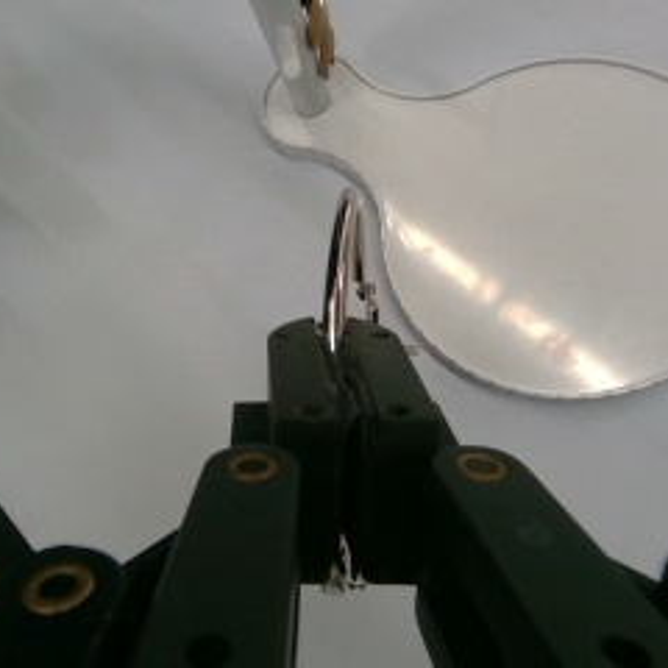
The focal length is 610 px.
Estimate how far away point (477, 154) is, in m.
0.304
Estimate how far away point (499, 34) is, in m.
0.322
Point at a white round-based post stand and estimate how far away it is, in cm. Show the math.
Pixel: (563, 182)
Opposite edges: (516, 70), (516, 391)
Size in the image = 391 - 70 = 321 px
Actual size ~ 16.4 cm
Distance = focal length * actual size / size in the image = 610 * 16.4 / 321 = 31.2 cm
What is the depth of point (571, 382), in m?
0.273
